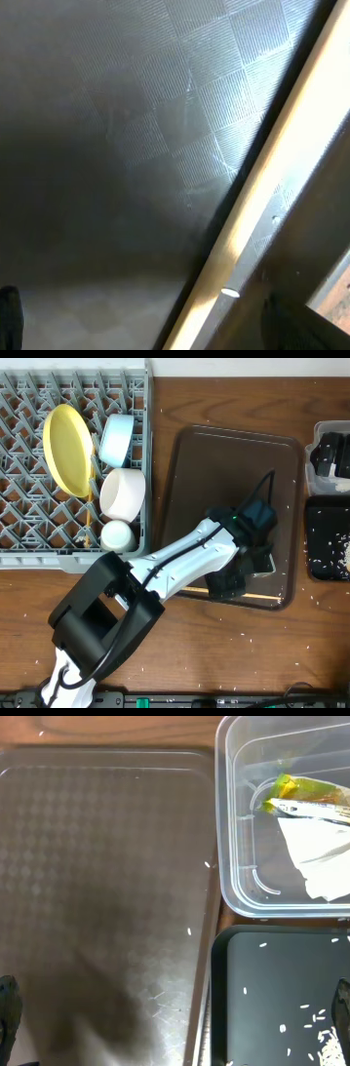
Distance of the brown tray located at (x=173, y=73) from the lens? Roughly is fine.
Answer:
approx. 0.09 m
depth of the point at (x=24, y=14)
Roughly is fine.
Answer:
approx. 0.08 m
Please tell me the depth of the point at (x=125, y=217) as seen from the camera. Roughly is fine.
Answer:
approx. 0.10 m
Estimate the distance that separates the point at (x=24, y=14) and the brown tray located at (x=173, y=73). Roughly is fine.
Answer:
approx. 0.04 m
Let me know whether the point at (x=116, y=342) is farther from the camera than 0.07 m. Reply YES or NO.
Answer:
YES
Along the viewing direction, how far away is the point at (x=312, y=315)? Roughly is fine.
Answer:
approx. 0.08 m
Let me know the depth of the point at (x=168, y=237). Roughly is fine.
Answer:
approx. 0.11 m
